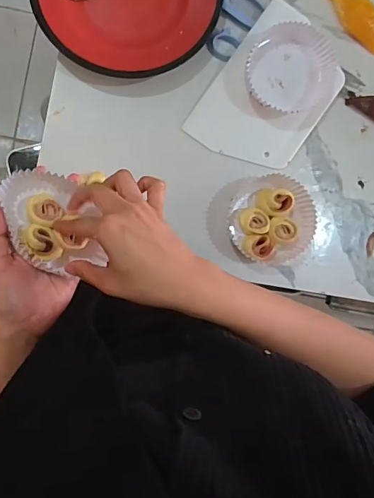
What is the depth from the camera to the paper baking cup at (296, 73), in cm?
49.0
